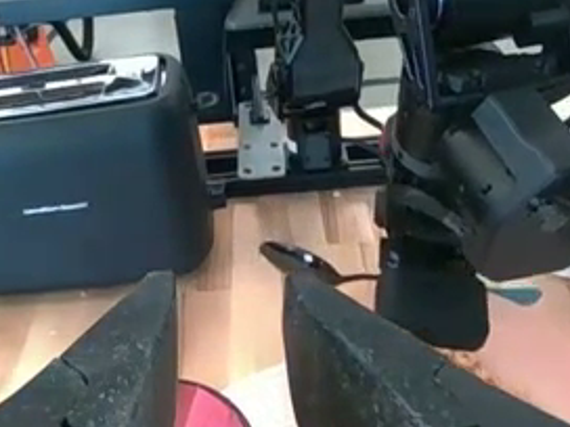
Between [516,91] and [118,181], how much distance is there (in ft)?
1.048

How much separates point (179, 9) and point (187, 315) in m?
0.598

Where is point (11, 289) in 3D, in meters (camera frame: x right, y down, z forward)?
(-0.249, 0.070, 0.591)

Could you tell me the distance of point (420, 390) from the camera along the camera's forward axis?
7.2cm

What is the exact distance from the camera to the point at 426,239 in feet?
1.383

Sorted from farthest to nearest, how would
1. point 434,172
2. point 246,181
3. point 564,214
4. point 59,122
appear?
point 246,181 > point 59,122 > point 434,172 > point 564,214

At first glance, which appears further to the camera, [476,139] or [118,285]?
[118,285]

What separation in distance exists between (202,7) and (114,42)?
2274 mm

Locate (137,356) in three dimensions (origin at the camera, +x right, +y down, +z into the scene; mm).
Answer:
(-16, 16, 74)

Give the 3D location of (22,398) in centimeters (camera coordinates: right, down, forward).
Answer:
(-2.5, 1.8, 6.3)

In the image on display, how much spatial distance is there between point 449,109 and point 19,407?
0.307 metres

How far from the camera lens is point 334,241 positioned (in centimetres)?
65.2

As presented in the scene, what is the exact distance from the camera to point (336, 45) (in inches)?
24.71

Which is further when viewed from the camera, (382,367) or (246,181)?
(246,181)

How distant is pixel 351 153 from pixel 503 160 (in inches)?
17.11

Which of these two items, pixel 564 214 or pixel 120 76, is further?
pixel 120 76

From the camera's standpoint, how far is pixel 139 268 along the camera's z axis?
0.591 metres

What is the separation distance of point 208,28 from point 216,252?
51.4 centimetres

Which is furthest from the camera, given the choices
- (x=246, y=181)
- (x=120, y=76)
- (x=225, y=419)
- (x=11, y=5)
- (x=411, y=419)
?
(x=11, y=5)

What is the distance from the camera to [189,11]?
3.337ft

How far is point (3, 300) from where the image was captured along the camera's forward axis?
596mm

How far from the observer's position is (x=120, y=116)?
51.8 cm

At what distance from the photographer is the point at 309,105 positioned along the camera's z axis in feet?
2.226
